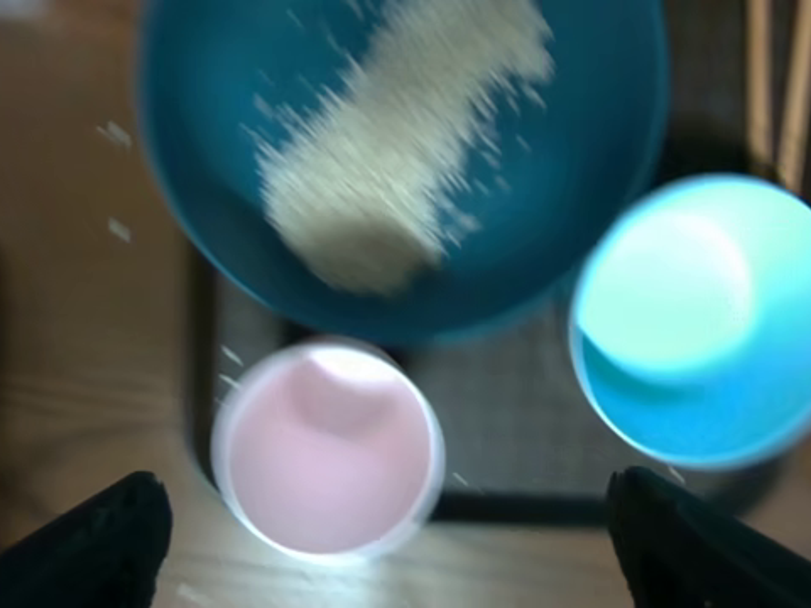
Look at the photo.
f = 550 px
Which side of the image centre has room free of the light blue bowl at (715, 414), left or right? left
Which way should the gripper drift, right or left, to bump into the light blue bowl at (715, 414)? right
